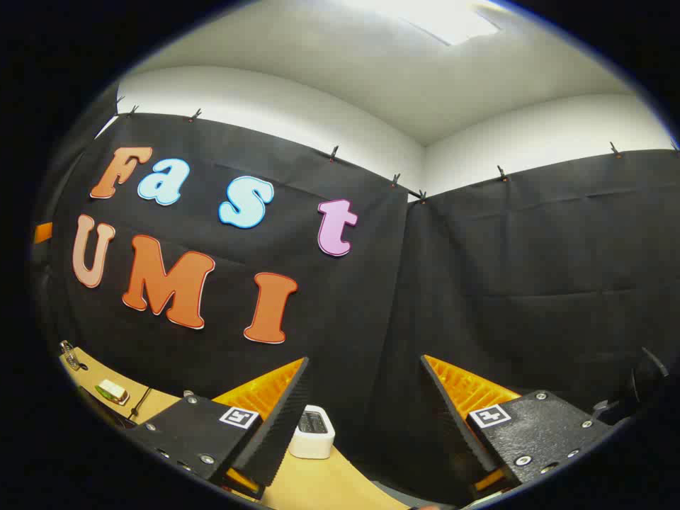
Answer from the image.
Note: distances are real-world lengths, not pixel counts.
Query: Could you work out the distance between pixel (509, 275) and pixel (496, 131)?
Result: 179.1 cm
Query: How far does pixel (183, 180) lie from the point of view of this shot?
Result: 76.5 cm
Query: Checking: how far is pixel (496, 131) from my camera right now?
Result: 144.5 cm
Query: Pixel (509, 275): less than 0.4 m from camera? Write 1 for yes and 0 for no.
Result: 0
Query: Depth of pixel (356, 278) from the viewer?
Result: 100.8 cm
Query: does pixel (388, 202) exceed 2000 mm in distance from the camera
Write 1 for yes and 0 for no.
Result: 0
